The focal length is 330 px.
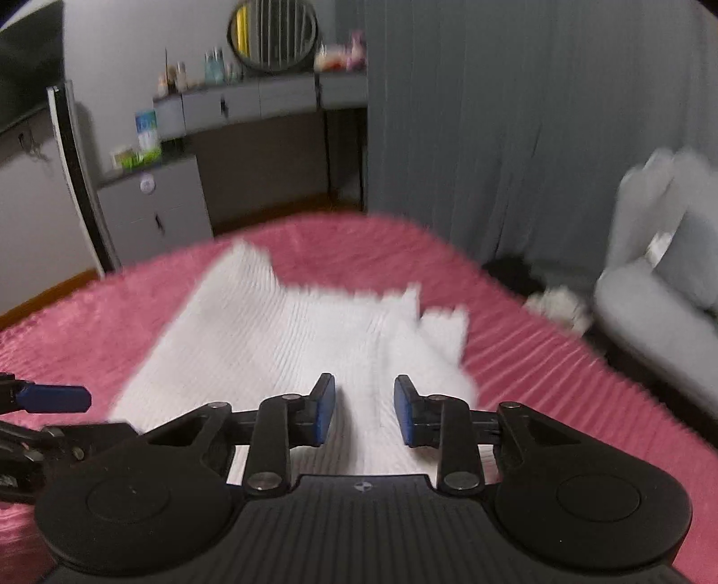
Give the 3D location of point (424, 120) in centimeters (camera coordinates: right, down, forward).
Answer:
(22.2, -68.1, 109.8)

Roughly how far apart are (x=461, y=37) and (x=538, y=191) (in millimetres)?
570

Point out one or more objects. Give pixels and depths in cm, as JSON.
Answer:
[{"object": "low cabinet", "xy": [152, 206], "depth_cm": 102.1}, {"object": "grey curtain", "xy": [493, 134], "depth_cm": 90.1}]

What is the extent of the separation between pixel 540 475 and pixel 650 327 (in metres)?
0.56

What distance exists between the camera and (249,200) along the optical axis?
1639mm

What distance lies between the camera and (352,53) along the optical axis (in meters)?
1.24

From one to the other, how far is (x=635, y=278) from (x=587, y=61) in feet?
1.95

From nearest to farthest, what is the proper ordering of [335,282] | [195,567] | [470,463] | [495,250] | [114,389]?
[195,567] < [470,463] < [114,389] < [335,282] < [495,250]

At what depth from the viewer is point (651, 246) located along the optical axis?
54.5 cm

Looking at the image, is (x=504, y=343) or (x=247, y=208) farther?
(x=247, y=208)

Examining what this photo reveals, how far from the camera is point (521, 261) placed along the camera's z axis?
3.418ft

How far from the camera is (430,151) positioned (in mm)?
1138

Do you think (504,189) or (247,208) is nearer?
(504,189)

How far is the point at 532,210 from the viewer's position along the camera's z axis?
92.0 cm

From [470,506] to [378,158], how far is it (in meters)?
1.51

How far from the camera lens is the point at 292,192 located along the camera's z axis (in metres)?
1.76

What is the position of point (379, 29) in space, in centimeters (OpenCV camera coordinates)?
(6.2, -114.2, 105.1)

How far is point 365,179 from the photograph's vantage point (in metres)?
1.57
